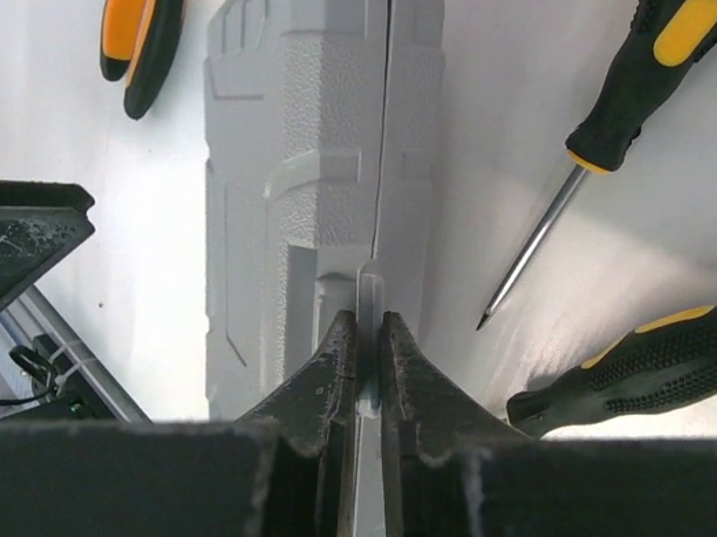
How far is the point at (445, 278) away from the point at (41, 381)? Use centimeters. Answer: It's about 42.7 centimeters.
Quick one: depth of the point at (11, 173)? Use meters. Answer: The point at (11, 173) sits about 0.489 meters away.
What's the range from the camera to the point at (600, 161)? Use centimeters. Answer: Roughly 15.7 centimeters.
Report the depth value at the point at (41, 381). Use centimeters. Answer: Roughly 48.5 centimeters from the viewpoint.
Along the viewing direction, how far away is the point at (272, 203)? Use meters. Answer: About 0.160 meters from the camera.
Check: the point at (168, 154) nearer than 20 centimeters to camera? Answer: No
